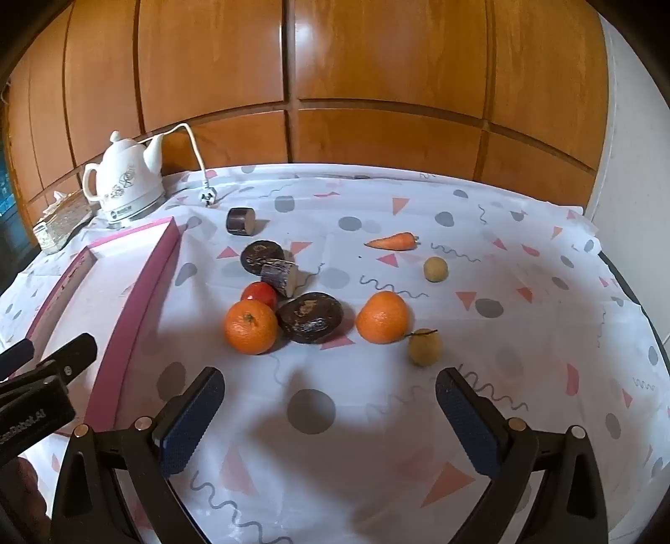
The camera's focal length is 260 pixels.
Find the distance between the carrot seen at column 392, row 242 and the camera.
[A] 19.5in
[B] 56.7in
[C] 11.4in
[D] 33.2in
-> [C] 11.4in
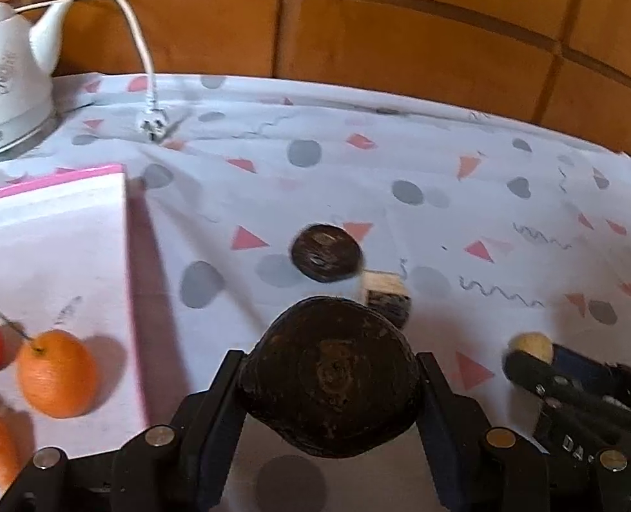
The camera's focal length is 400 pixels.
Find the distance between the patterned tablecloth seen at column 461, row 206 and the camera.
[A] 13.9in
[B] 8.4in
-> [A] 13.9in
